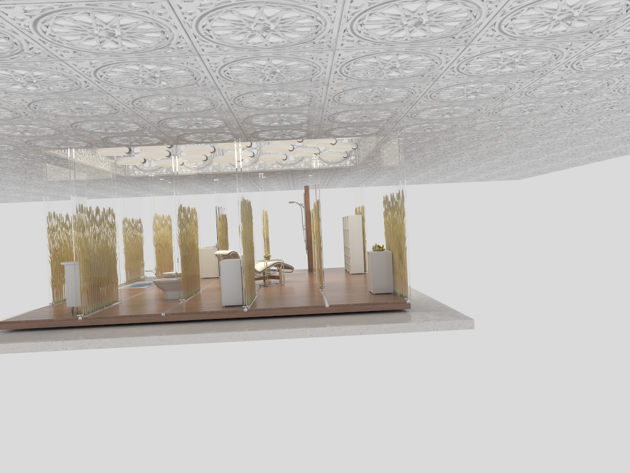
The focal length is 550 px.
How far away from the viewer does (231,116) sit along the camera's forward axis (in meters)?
7.60

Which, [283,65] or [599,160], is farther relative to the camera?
[599,160]

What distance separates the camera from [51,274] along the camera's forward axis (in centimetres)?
1011

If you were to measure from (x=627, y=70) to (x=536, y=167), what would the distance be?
11.7 meters

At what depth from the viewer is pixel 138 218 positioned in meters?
15.6

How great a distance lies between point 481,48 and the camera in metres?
5.17

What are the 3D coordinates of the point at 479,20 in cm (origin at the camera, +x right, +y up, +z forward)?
(134, 175, 444)

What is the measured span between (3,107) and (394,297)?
20.0ft

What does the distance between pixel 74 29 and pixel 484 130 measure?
746 cm

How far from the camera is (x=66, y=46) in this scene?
15.0ft

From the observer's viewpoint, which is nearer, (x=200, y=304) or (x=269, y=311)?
(x=269, y=311)

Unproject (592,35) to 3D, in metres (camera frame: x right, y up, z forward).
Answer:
(2.50, 1.81, 4.93)

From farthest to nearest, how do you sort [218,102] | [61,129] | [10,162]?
[10,162]
[61,129]
[218,102]

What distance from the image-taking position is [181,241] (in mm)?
9638

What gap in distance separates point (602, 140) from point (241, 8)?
34.0 ft

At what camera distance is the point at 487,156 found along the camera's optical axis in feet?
44.7

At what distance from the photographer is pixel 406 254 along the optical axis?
846cm

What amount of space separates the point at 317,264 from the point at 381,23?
23.6 feet

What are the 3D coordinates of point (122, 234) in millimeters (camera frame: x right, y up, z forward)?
(-5061, 40, 14361)

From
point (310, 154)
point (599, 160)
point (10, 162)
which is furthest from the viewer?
point (599, 160)

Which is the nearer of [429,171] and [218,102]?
[218,102]

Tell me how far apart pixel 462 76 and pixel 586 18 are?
1700 mm

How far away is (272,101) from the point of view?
270 inches
